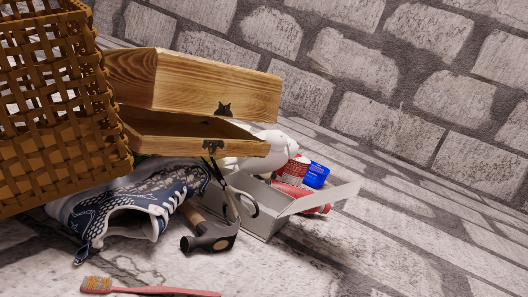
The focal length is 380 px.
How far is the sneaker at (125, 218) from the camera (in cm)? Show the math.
Edge pixels: (77, 234), (210, 172)
Actual size parallel to the image plane ~ 23.1 cm
Size in pixels = sqrt((210 - 77)**2 + (234 - 172)**2) = 147 px
Depth = focal length * actual size / size in pixels = 380 * 23.1 / 147 = 59.7 cm
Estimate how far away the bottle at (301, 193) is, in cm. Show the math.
Edge pixels: (265, 182), (330, 204)
Actual size parallel to the image plane ~ 17.3 cm
Size in pixels = sqrt((330 - 265)**2 + (204 - 182)**2) = 69 px
Depth = focal length * actual size / size in pixels = 380 * 17.3 / 69 = 95.3 cm
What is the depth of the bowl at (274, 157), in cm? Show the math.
Edge pixels: (266, 129), (266, 178)
Actual size parallel to the image plane ~ 14.0 cm
Size in pixels = 178 - 129 = 49 px
Depth = focal length * actual size / size in pixels = 380 * 14.0 / 49 = 108.6 cm
